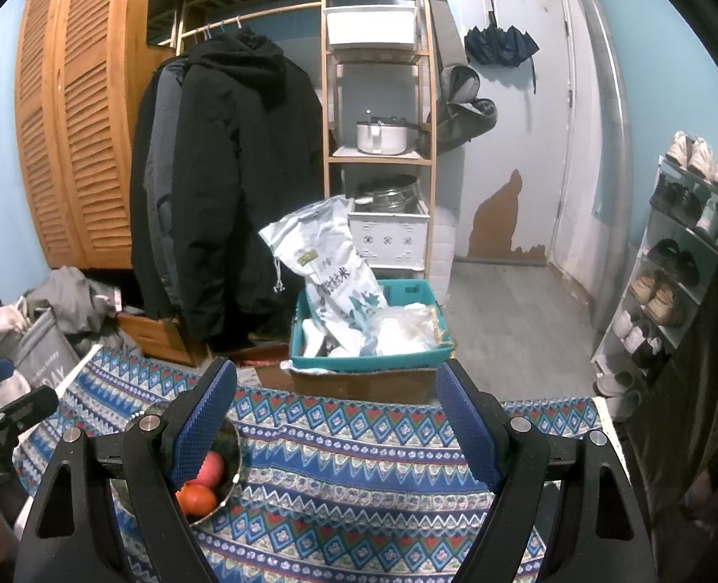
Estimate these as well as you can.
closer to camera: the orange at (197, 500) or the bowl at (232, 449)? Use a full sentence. Weighing the orange at (197, 500) against the bowl at (232, 449) for camera distance, the nearer is the orange.
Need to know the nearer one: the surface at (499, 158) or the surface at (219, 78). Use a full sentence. Measured from the camera, the closer of the surface at (499, 158) and the surface at (219, 78) is the surface at (219, 78).
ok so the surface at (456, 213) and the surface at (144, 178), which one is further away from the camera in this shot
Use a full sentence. Depth comparison of the surface at (456, 213) and the surface at (144, 178): the farther is the surface at (456, 213).
